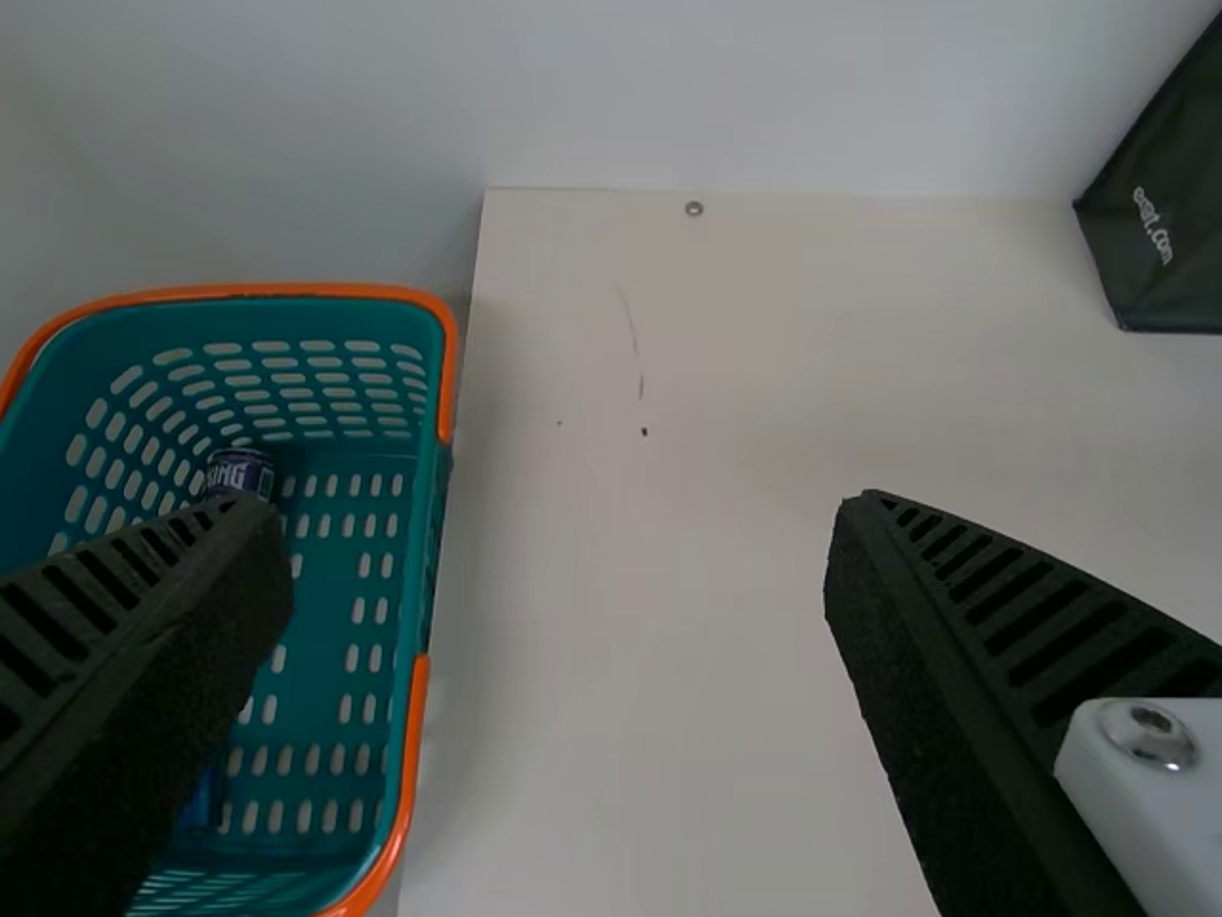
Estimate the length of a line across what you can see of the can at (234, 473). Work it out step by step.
Actual size ~ 4.9 cm
Opposite edges: (208, 471), (274, 476)
Size in the image = sqrt((274 - 208)**2 + (476 - 471)**2) = 66 px
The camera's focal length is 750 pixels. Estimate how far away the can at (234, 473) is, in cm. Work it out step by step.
Distance = focal length * actual size / size in the image = 750 * 4.9 / 66 = 55.7 cm
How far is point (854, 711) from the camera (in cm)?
42.1
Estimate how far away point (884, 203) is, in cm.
59.8
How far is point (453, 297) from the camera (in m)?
0.706
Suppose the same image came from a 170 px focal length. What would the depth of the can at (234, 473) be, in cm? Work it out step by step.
Distance = focal length * actual size / size in the image = 170 * 4.9 / 66 = 12.6 cm
